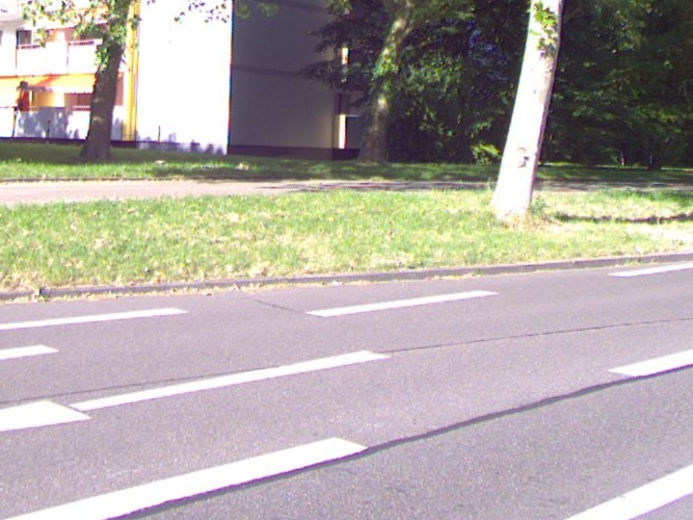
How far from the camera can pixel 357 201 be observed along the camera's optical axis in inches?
659

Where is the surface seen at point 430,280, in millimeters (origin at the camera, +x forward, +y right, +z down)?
(12556, 936, 216)

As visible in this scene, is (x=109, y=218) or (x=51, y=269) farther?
(x=109, y=218)

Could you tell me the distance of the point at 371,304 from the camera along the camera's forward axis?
34.4 ft

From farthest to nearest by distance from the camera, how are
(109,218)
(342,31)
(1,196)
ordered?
(342,31)
(1,196)
(109,218)

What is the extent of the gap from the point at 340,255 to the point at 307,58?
30.8 metres

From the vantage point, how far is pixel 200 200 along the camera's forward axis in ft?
49.6

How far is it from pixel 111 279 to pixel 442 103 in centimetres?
2412

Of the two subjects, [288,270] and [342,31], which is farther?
[342,31]

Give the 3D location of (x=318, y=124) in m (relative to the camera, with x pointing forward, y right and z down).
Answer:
(43.57, -1.19, -5.45)

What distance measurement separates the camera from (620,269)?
1445cm

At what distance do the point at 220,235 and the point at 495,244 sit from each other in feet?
12.7

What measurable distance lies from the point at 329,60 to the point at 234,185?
1846 centimetres

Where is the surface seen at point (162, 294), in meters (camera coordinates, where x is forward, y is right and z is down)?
(10.41, -1.87, 0.35)

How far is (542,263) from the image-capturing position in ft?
47.7

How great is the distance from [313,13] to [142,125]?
8.39 metres

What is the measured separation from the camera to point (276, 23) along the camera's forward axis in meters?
40.6

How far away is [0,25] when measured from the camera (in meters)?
48.4

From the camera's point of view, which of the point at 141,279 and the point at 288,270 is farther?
the point at 288,270

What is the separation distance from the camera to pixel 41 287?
991 cm

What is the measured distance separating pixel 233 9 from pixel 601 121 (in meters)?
13.5

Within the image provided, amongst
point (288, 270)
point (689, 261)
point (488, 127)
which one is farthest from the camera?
point (488, 127)

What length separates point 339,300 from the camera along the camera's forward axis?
10.6 metres
